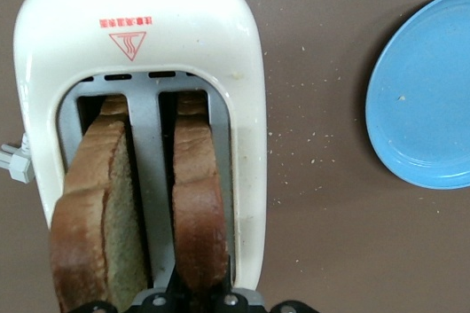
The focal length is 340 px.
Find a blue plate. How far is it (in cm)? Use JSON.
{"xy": [435, 102], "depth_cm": 34.9}
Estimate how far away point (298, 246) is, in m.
0.403
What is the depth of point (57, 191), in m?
0.184
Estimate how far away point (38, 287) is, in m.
0.396
